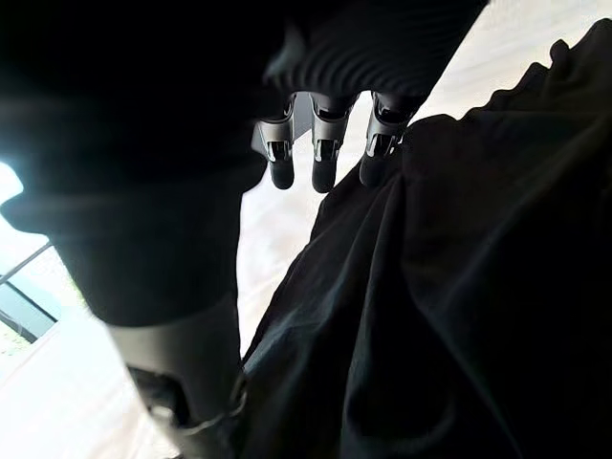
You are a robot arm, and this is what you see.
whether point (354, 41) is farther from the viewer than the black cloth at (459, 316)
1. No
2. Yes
1.
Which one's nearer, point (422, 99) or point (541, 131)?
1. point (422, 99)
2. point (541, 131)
1.
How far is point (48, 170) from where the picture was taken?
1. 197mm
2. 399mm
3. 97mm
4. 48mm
4.
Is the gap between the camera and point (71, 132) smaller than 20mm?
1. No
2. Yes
1.
